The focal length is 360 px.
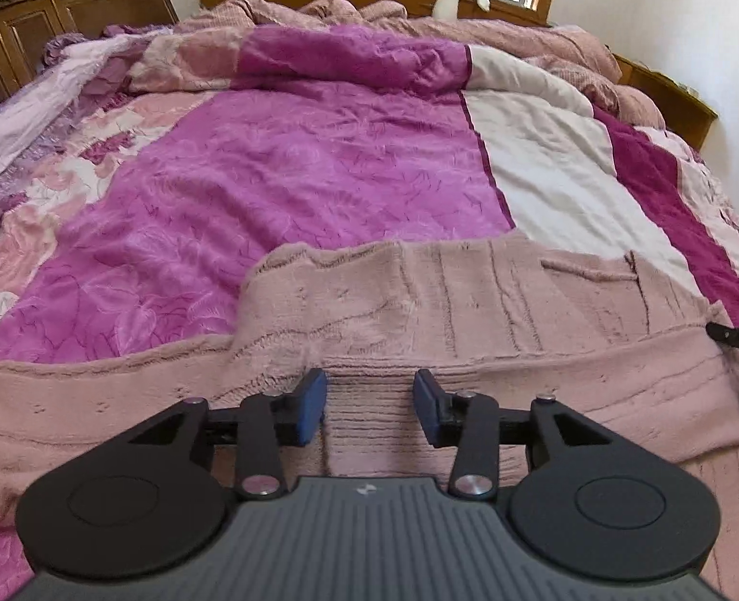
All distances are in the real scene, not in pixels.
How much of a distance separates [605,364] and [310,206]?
251 mm

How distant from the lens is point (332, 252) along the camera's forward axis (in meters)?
0.233

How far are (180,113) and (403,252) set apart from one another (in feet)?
1.395

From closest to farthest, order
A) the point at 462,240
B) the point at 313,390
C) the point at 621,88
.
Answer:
the point at 313,390, the point at 462,240, the point at 621,88

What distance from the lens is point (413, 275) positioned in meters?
0.232

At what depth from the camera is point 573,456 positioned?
0.205 ft

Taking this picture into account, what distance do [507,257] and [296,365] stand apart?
0.637 feet

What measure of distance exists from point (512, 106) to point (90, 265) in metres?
0.626

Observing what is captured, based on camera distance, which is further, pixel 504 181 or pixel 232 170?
pixel 504 181

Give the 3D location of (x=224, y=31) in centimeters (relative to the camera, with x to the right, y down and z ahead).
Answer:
(-24.3, -45.0, 44.3)

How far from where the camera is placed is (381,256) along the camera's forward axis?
9.31 inches

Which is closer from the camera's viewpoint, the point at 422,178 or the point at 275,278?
the point at 275,278

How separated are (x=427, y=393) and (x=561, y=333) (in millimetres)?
157

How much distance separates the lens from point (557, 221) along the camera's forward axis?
0.338 metres

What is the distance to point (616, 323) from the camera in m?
0.246

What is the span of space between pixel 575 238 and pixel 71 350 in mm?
439

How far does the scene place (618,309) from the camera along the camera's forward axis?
0.847ft

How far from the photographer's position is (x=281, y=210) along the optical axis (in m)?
0.275

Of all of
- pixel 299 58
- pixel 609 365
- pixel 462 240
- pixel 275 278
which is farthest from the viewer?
pixel 299 58

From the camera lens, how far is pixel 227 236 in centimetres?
24.4

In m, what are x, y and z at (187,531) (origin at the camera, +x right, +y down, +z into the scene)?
(-0.029, 0.038, 0.044)

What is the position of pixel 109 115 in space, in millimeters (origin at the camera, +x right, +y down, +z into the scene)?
(-413, -292, 404)
